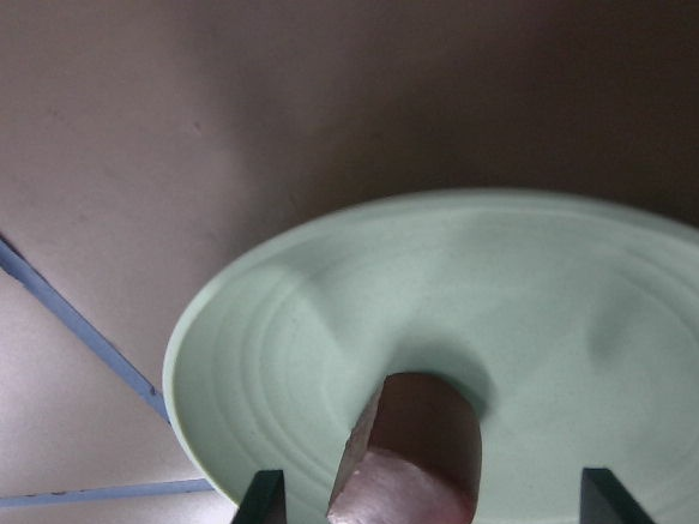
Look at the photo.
The up/down offset of the plate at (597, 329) from the tool axis, in the end effector's frame, is 4.7 centimetres up.
